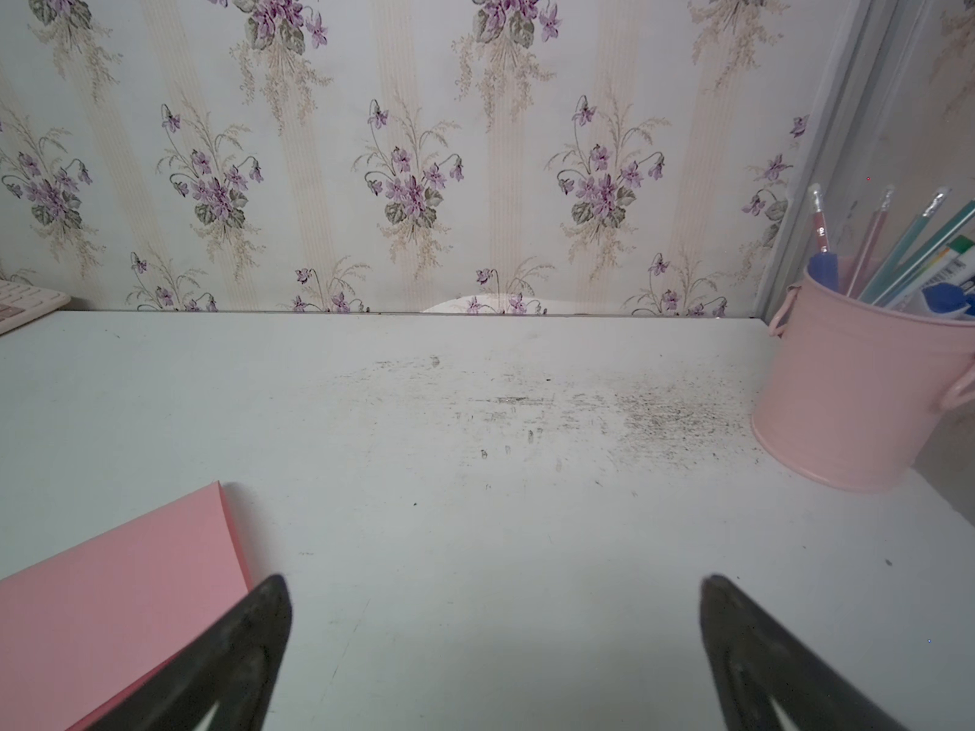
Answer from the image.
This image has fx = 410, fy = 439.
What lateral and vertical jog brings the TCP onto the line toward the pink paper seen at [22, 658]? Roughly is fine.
222 millimeters to the left; 117 millimeters down

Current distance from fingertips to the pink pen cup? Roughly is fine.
281 millimeters

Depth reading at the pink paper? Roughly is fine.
195 millimeters

